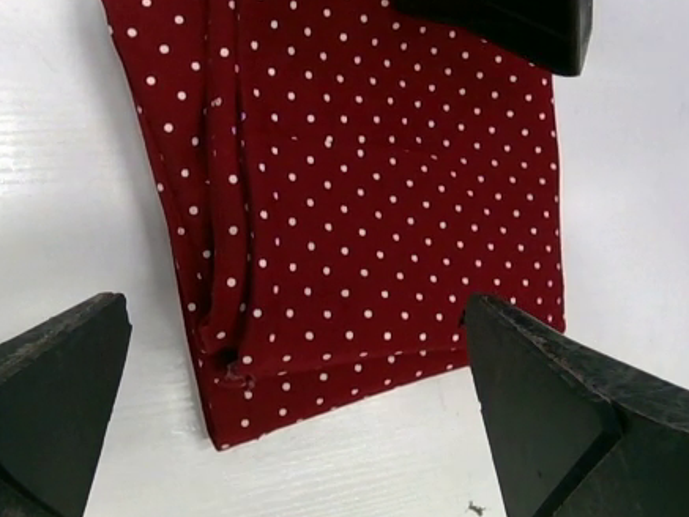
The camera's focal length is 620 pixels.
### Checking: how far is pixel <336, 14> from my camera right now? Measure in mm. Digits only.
244

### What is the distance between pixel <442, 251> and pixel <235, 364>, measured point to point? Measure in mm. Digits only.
104

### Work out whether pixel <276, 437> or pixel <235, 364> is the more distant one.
pixel <276, 437>

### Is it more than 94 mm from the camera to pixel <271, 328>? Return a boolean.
true

